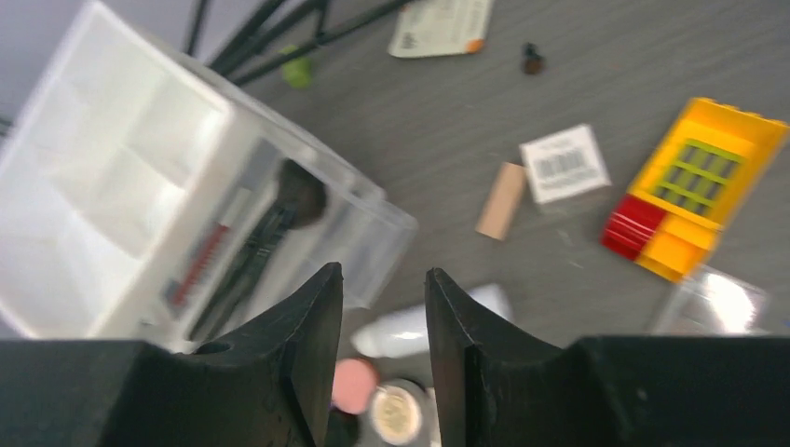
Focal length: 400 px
<question>Is the red-and-yellow block seen at (693, 199) closer to the image's right edge than to its left edge?</question>
<answer>yes</answer>
<question>If the barcode tag seen at (565, 163) is handed over to where the red-and-yellow block seen at (693, 199) sits, which way does it travel in the image, right or left?</question>
<answer>right</answer>
<question>Which half of the photo, left or right, would you crop off to keep the barcode tag seen at (565, 163)?</question>
<answer>left</answer>
